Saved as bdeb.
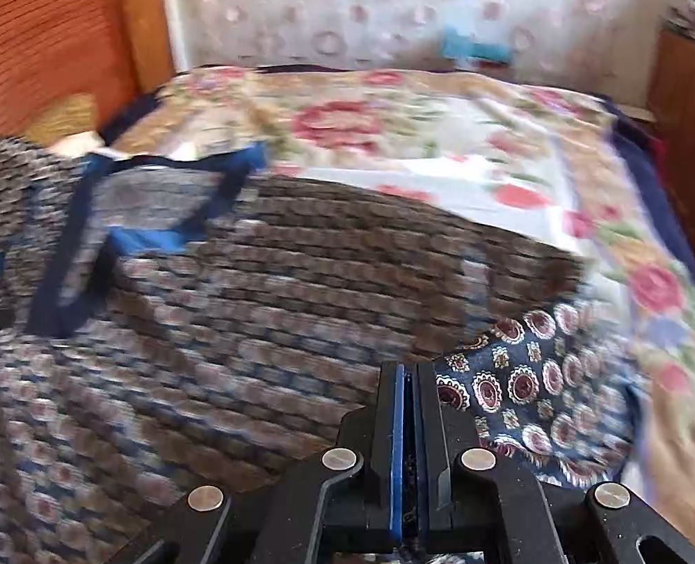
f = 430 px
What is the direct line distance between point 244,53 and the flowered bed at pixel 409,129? The actual distance between point 244,53 and the flowered bed at pixel 409,129 is close to 4.0 ft.
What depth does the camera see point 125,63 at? In this image, the depth of point 125,63 is roughly 4.0 ft.
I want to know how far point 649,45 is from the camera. Looking through the camera, point 649,45 is about 4.5 ft away.
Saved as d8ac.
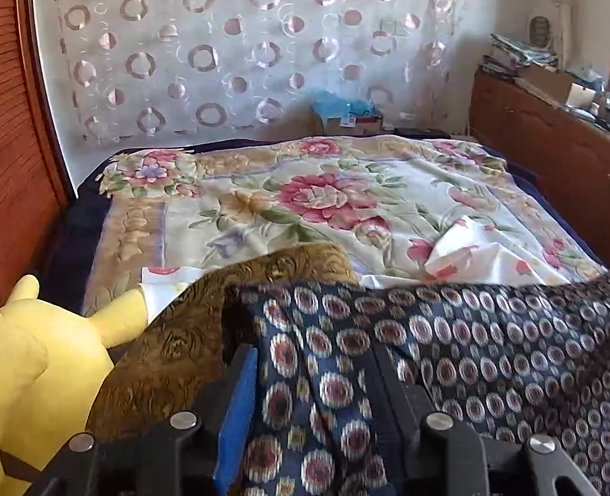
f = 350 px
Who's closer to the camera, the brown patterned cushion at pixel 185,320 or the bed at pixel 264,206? Of the brown patterned cushion at pixel 185,320 and the bed at pixel 264,206, the lower depth value goes to the brown patterned cushion.
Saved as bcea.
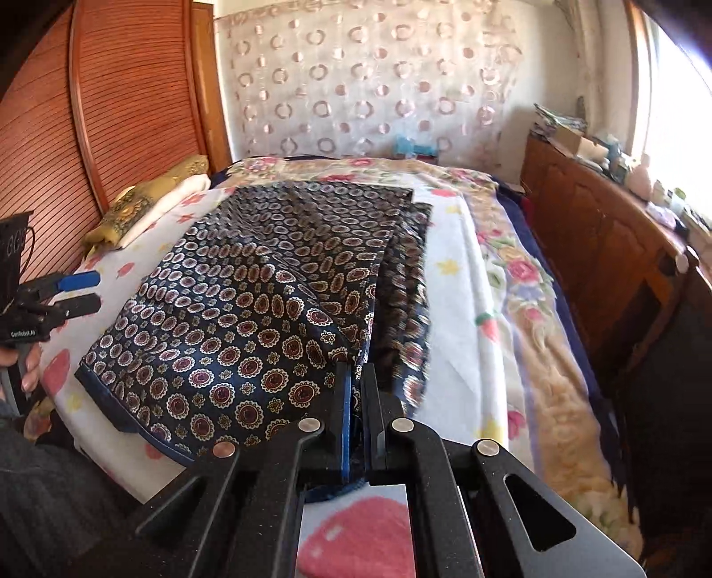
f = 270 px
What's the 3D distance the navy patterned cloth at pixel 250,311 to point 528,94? From the navy patterned cloth at pixel 250,311 to point 528,94 it is 7.3 ft.
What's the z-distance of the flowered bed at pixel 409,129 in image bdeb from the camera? From where the picture was taken, the flowered bed at pixel 409,129 in image bdeb is about 3.6 ft away.
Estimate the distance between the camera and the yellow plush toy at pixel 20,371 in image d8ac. From the look of it, the yellow plush toy at pixel 20,371 in image d8ac is 0.7 ft from the camera.
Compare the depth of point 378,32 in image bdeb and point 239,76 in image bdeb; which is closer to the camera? In the depth comparison of point 378,32 in image bdeb and point 239,76 in image bdeb, the closer one is point 239,76 in image bdeb.
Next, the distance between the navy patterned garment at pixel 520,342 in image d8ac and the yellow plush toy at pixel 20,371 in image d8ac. The distance from the navy patterned garment at pixel 520,342 in image d8ac to the yellow plush toy at pixel 20,371 in image d8ac is 1.3 ft.
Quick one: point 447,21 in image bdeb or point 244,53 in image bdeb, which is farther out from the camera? Of point 244,53 in image bdeb and point 447,21 in image bdeb, the one with the larger depth is point 244,53 in image bdeb.
